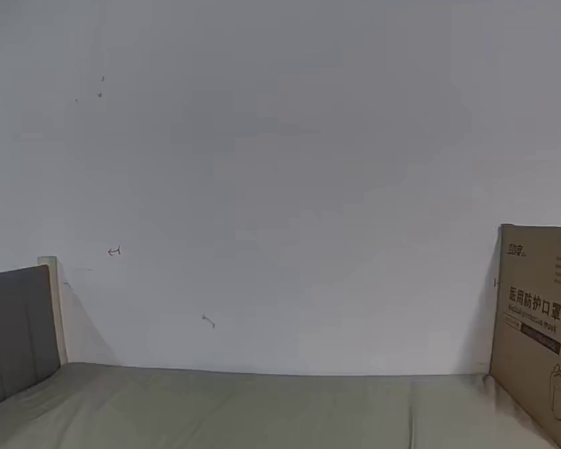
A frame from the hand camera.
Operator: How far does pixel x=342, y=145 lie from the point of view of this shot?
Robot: 44.4 in.
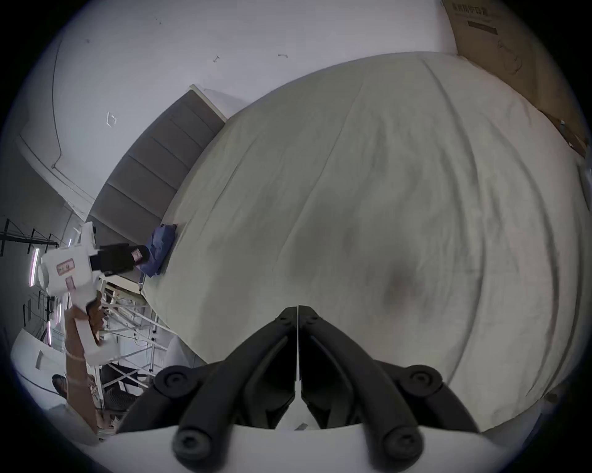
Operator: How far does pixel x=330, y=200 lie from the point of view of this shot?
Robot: 8.6 in.
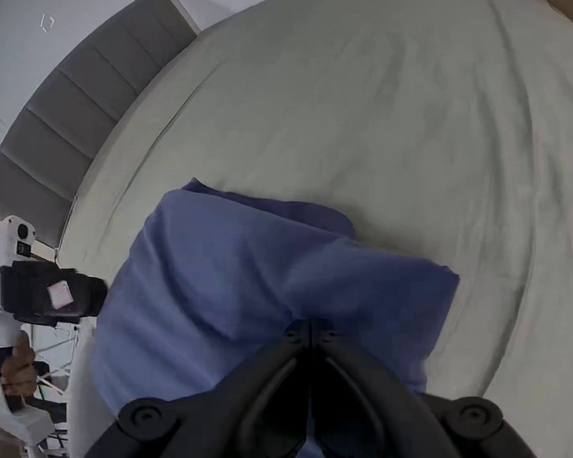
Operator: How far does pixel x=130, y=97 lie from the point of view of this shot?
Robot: 26.6 in.
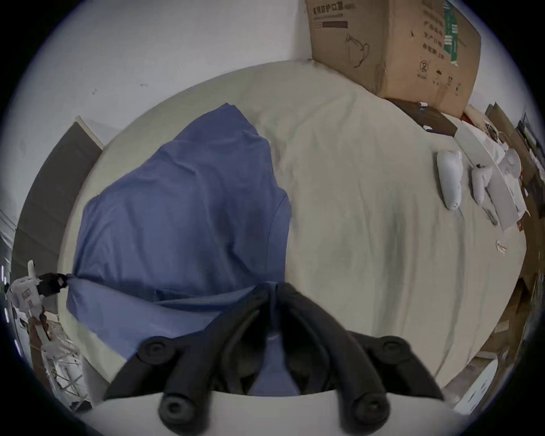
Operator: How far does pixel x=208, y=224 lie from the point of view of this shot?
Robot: 7.6 in.
